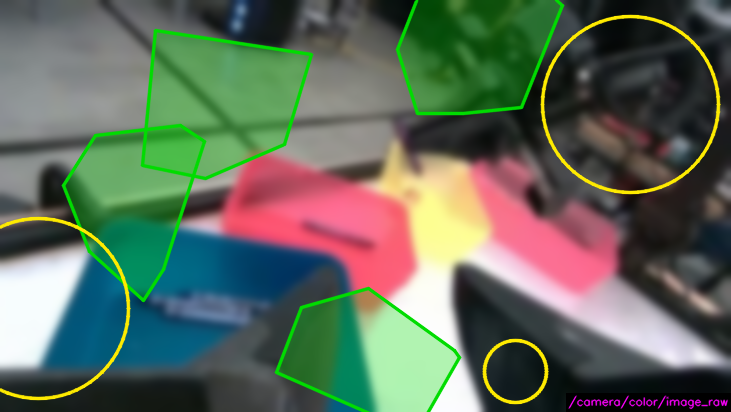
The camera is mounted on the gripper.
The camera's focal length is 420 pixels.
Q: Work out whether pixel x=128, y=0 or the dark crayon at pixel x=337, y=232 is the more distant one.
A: Pixel x=128, y=0.
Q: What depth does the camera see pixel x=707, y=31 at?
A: 12.1 inches.
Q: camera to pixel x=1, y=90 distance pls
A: 57.8 inches.
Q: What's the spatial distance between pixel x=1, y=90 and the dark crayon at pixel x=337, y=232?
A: 66.3 inches.
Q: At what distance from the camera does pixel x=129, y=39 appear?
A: 87.1 inches.
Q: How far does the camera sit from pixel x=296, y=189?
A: 18.2 inches.
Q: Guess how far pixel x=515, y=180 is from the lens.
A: 30.5 inches.
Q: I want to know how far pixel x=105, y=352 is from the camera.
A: 10.8 inches.
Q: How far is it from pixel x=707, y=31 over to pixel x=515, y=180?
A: 18.7 inches.
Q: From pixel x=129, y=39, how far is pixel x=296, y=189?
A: 90.6 inches.
